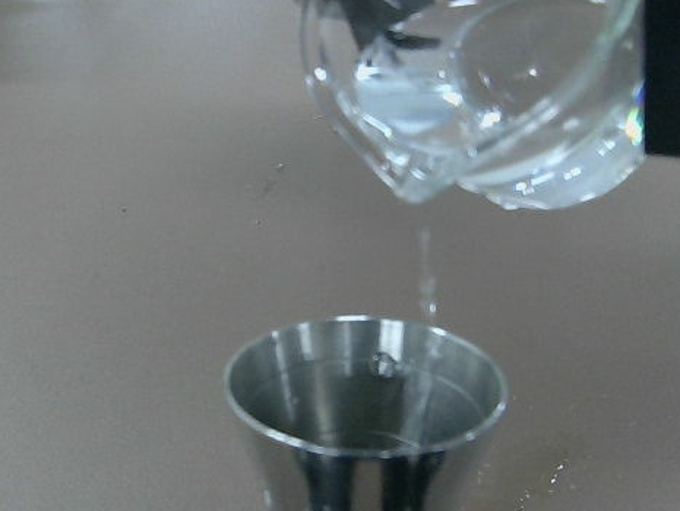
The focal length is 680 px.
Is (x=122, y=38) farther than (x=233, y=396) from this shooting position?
Yes

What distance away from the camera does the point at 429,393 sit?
12.6 cm

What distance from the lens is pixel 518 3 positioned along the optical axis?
4.13 inches

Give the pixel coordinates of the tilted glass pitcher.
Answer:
(495,81)

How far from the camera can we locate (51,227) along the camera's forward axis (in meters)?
0.444

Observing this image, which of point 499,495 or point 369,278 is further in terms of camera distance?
point 369,278

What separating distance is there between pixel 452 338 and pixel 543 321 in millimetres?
267

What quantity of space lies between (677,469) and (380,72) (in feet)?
0.878

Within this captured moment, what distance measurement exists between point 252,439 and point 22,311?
1.077ft

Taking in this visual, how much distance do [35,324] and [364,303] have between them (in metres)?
0.187

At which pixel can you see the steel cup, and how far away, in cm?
(366, 453), 9.6 cm

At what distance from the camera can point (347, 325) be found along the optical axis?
131 millimetres

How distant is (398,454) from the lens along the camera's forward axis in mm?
95

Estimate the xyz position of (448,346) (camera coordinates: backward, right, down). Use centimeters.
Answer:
(-12.3, 1.9, 1.6)

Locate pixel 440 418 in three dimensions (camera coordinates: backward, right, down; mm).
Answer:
(-124, 18, 29)

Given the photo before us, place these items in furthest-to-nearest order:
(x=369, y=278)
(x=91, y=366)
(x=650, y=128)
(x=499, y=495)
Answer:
(x=369, y=278) > (x=91, y=366) > (x=499, y=495) > (x=650, y=128)

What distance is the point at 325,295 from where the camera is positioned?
1.284 ft

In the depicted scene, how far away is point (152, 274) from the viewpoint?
1.337 ft

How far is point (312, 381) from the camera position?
0.432ft
